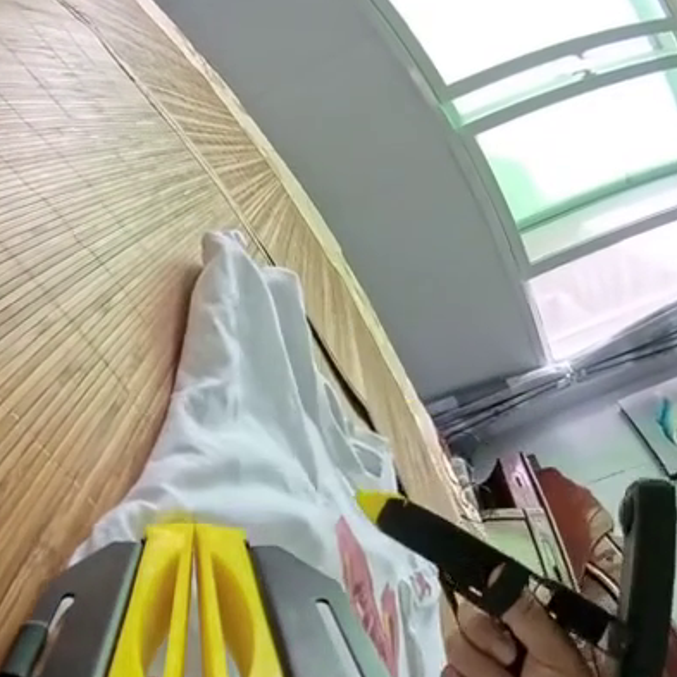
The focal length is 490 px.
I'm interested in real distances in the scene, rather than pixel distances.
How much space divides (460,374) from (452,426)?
0.30 metres

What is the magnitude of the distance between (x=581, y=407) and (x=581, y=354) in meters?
0.33

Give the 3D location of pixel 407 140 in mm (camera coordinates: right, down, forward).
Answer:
(364, -963, 2403)

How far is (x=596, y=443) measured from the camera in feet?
8.72

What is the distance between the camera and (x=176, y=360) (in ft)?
0.98

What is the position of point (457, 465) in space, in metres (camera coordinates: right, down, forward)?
(0.582, 0.566, 2.308)

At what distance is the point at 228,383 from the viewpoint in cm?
30.2

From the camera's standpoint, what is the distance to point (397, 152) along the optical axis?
241.9cm

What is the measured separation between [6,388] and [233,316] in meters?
0.21

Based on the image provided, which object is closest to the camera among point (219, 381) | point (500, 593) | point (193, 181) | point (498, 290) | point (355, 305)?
point (500, 593)

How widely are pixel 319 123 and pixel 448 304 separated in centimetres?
110.9

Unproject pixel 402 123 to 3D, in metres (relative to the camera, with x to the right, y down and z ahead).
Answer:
(0.343, -1.038, 2.367)

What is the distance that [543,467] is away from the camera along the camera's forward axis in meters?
2.69

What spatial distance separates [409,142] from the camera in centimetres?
240.4

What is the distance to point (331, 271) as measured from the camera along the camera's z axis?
1.33 meters

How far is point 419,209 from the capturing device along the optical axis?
2530 mm

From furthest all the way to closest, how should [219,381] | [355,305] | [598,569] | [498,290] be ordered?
[498,290] → [598,569] → [355,305] → [219,381]

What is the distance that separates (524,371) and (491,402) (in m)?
0.29

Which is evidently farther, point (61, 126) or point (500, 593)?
point (61, 126)

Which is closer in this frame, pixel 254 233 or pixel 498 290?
pixel 254 233

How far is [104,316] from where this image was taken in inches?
9.74

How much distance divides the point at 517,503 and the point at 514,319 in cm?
103.4
